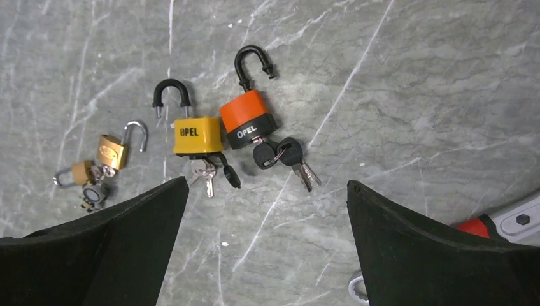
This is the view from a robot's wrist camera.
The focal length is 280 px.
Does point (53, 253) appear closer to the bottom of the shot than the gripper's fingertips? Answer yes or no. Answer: Yes.
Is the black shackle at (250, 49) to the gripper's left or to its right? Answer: Left, I think.
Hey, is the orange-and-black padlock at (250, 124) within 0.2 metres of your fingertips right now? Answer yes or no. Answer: Yes.
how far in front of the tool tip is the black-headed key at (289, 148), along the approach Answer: Around 0.083 metres forward.
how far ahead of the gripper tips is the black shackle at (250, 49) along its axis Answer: Around 0.156 metres forward.
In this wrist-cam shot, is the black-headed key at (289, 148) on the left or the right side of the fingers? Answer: The black-headed key at (289, 148)? right.
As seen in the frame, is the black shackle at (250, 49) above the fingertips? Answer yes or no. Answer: Yes.
